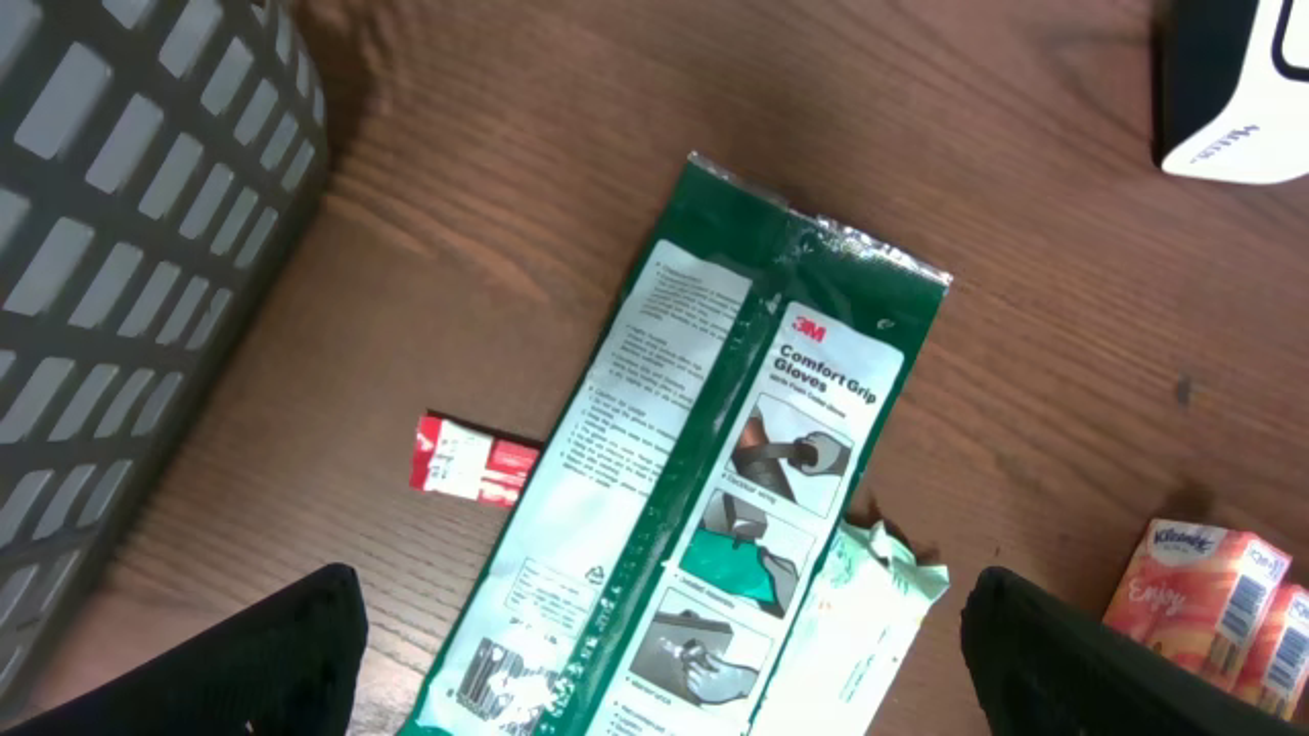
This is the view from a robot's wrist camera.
(1) Locate the green glove package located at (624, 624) in 3D relative to the camera. Output x, y, z in inches, where the axes are x forward, y left, z up.
Solution: (11.2, 0.6, -4.3)
(2) Camera-frame coordinates of the small red packet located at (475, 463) (x forward, y left, z up), in inches?
Solution: (12.0, 3.3, -1.7)
